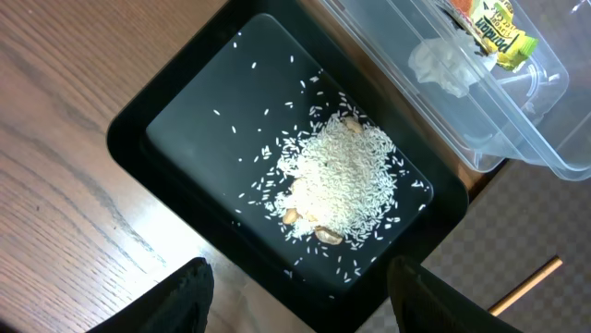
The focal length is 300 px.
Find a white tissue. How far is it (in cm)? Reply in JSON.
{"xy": [440, 66], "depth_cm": 24.0}
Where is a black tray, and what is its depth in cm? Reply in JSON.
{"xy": [175, 144], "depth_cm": 27.0}
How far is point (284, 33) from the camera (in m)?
0.27
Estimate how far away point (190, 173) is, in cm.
27.5
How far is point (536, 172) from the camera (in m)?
0.32
